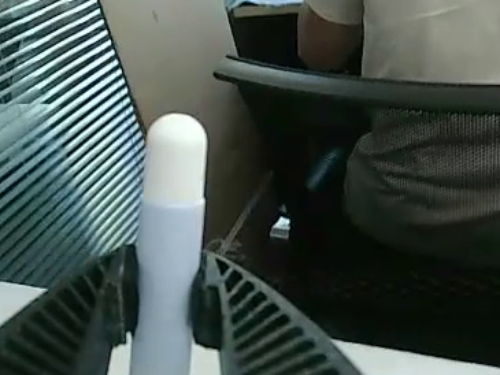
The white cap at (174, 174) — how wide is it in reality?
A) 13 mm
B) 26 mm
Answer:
A) 13 mm
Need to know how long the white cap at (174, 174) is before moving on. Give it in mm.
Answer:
20 mm
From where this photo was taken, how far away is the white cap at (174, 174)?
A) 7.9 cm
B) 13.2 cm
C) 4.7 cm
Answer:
B) 13.2 cm
